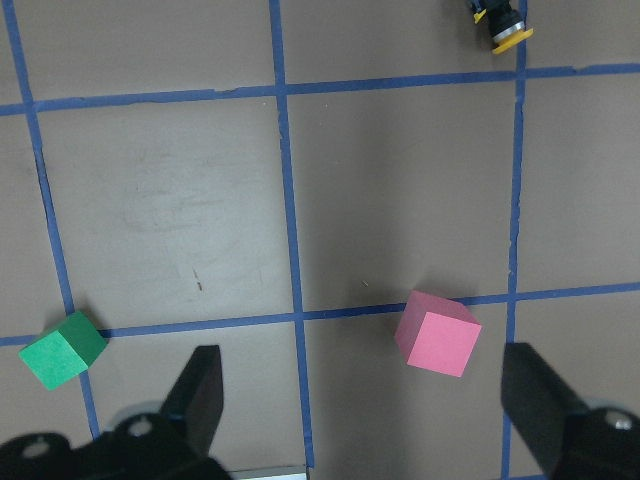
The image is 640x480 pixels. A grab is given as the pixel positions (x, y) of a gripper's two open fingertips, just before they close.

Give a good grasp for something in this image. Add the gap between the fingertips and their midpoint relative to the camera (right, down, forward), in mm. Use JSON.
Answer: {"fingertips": [[38, 323], [95, 367]], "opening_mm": 71, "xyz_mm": [-268, 110, 479]}

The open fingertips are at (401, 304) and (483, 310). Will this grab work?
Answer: Yes

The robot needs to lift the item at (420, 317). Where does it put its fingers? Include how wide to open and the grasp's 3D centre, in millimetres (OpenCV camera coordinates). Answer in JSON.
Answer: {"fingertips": [[400, 355], [468, 303]], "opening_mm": 90, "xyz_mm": [111, 95, 490]}

